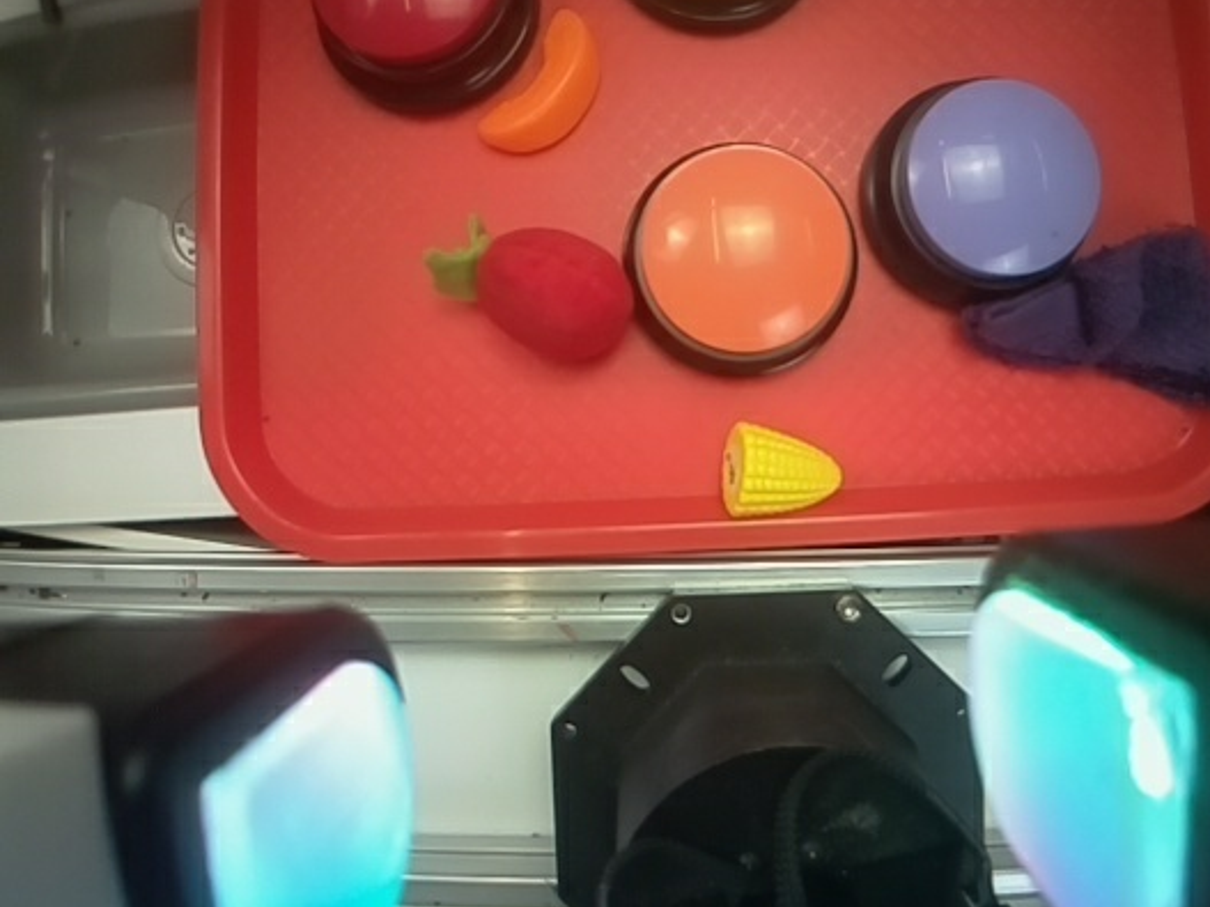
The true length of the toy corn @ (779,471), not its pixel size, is 0.043 m.
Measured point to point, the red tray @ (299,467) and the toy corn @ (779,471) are 0.184 m apart.
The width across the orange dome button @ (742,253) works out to 0.077 m.
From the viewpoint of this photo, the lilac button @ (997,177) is 0.255 m away.
